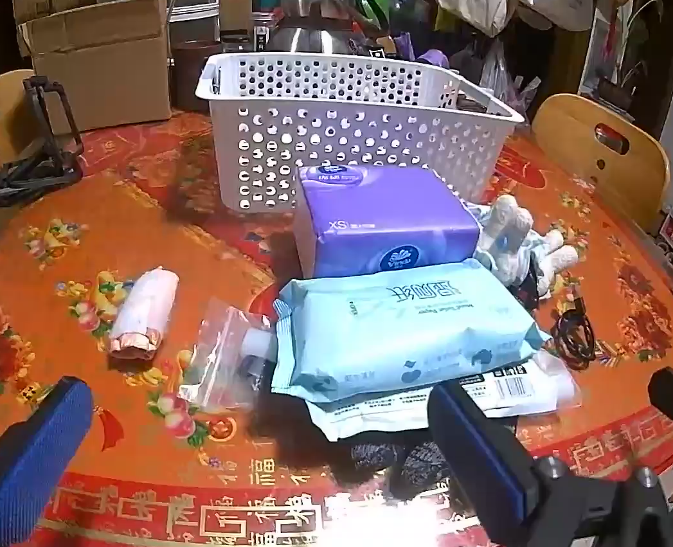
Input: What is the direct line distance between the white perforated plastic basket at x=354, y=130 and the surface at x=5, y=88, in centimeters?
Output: 64.7 cm.
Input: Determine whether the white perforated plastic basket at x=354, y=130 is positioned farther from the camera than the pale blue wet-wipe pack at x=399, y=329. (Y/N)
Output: Y.
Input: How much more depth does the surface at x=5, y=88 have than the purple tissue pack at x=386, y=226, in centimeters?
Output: 20.3 cm.
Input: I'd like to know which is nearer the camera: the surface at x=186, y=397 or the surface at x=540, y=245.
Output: The surface at x=186, y=397.
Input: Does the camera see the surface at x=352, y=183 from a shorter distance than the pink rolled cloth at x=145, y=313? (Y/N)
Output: N.
